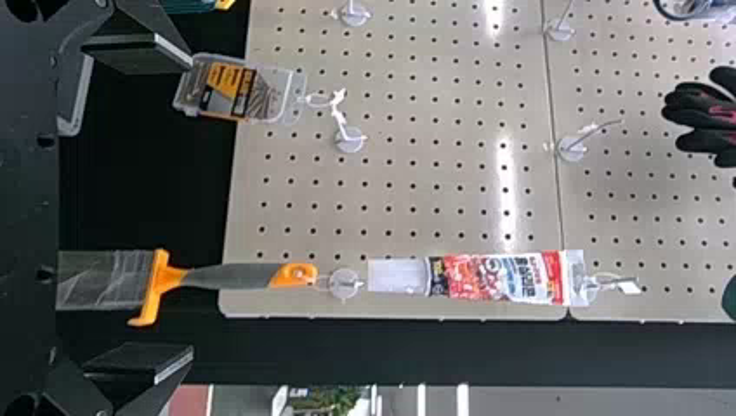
[request] Can you tell how far the point at (191, 49) is from the camera? [millimetres] Just the number.
[reply] 484
[request] Give me the depth of the point at (660, 156). [millimetres] Just the number.
[reply] 491
[request] What distance separates the point at (337, 245) from the point at (660, 156)? [millimetres] Just the number.
[reply] 436
[request] how far apart the point at (254, 293) and the point at (670, 139)
[millimetres] Just the number.
[reply] 565
[request] What's the range from the camera to the point at (337, 245)? [millimetres] Just the number.
[reply] 433
[request] Given 300 millimetres, is the point at (328, 200) nearer the camera than that? Reply YES or NO.
[reply] NO
[request] Not the pixel distance, the real one: how far is the point at (191, 212) from the point at (328, 200)? [millimetres] Just the number.
[reply] 168
[request] How far from the camera would you say the point at (254, 293) is? [millimetres] Just the number.
[reply] 414
